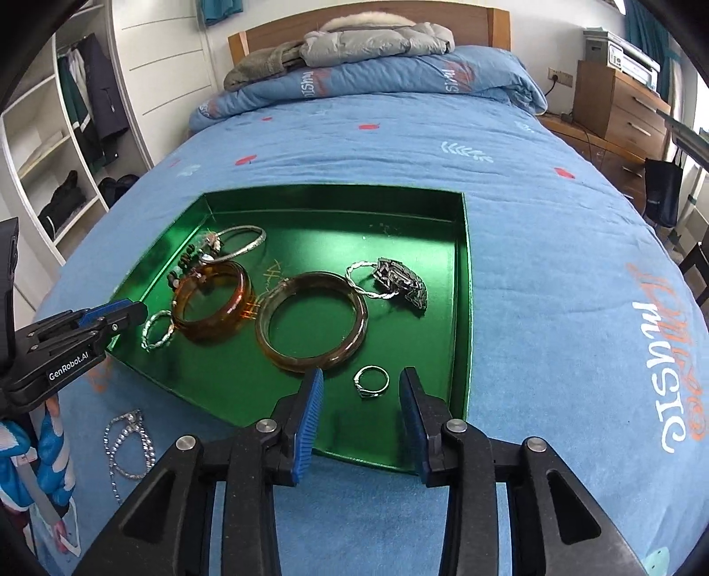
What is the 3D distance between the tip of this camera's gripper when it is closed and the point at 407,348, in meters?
0.049

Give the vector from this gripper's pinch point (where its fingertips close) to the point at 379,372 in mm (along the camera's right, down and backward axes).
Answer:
(10, 6, -31)

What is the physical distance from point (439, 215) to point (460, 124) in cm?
42.9

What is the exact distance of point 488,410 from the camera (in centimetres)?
13.6

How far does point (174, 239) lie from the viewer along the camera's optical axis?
0.253 metres

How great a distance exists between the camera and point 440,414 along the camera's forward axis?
3.18 inches

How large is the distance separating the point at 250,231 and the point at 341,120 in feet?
1.487

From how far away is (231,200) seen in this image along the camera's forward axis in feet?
0.924

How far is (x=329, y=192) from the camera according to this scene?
252 mm

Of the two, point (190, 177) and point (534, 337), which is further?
point (190, 177)

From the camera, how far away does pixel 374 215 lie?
256 millimetres

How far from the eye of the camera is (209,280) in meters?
0.219

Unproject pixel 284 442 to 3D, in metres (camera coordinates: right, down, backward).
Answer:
(-0.022, 0.041, -0.069)

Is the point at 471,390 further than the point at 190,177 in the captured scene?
No

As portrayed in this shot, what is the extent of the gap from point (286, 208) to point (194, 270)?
119 millimetres

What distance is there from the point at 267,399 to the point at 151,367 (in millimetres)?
117

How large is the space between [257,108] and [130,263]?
1013 millimetres

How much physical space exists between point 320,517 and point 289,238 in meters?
0.228

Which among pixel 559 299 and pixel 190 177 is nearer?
pixel 559 299

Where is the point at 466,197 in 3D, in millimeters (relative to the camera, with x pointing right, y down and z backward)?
(120, -119, -278)

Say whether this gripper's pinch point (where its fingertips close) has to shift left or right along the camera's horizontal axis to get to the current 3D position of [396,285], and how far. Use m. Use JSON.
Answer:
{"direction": "right", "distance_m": 0.022}

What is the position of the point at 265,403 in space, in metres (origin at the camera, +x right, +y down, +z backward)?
(-0.059, 0.062, -0.152)

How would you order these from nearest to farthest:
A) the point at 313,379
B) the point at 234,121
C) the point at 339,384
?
the point at 313,379 → the point at 339,384 → the point at 234,121

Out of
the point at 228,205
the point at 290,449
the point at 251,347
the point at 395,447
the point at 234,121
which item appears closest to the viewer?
the point at 290,449

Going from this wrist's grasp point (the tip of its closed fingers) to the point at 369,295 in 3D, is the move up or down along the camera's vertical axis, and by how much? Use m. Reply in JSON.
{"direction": "up", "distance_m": 0.041}

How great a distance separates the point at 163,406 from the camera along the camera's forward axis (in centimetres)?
15.0

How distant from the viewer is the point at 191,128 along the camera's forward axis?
0.927 m
